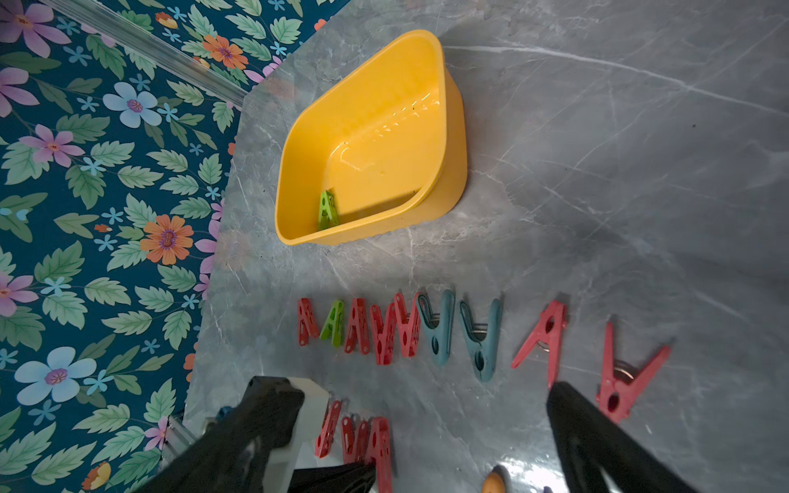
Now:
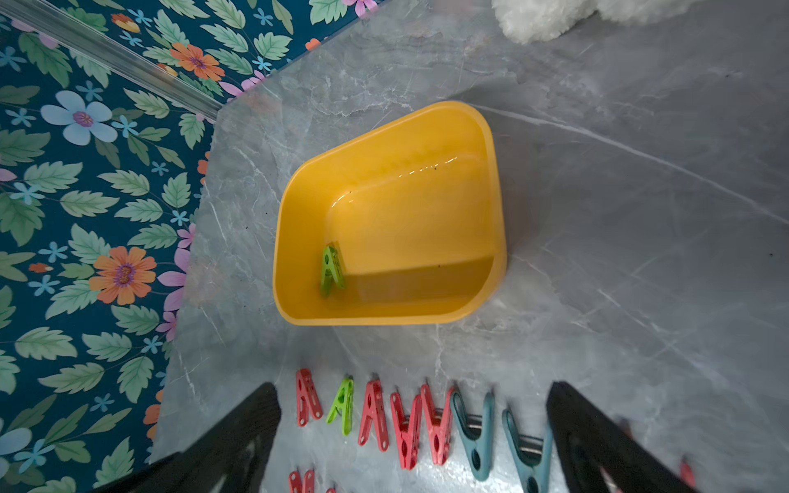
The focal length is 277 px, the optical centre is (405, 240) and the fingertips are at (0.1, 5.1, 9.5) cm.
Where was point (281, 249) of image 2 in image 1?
[283, 189]
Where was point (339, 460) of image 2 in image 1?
[331, 371]
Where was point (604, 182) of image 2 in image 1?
[553, 91]
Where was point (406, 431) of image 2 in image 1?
[381, 333]
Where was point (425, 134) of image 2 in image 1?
[398, 70]
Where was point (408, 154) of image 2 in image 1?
[388, 95]
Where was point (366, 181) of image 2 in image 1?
[357, 129]
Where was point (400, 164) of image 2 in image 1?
[383, 107]
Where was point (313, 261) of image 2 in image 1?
[312, 204]
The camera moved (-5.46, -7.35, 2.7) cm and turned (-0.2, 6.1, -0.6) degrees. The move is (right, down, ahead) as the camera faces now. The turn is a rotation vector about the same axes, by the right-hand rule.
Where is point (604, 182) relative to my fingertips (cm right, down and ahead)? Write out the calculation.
Match in image 1: (553, 91)
Lens distortion: small
With the camera's turn undone = (553, 91) rotated by (0.2, -6.1, 0.6) degrees = (519, 98)
Shift in x = 519 − 604 = -85 px
Pixels from centre = 519 − 405 = 114 px
Depth = (focal length × move right − pixels from centre × move ahead) / shift = (277 × (-5.46) − 114 × 2.7) / (-85) = (-1512.42 − 307.8) / (-85) = -1820.22 / (-85) = 21.4 cm
Right of the camera ≈ 15.4 cm
Down from the camera ≈ -4.2 cm
From the fingertips = (right, down, depth) − fingertips = (15.4, -4.2, 21.4) − (0.1, 5.1, 9.5) = (15.3, -9.3, 11.9) cm
Would closing now pinch that exact spot? no
